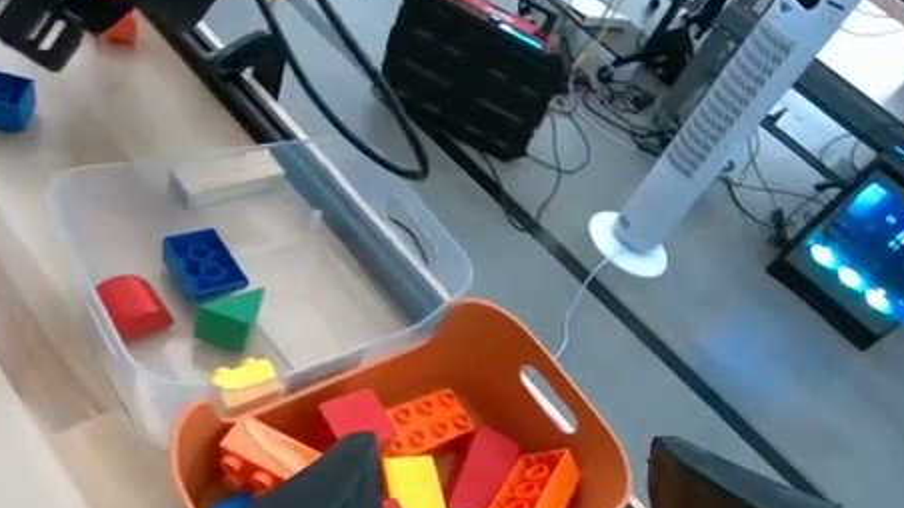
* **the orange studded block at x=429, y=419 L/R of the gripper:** Left.
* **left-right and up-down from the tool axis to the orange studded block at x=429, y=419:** Left by 3 centimeters and down by 11 centimeters.
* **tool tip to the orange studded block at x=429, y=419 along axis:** 24 centimeters.
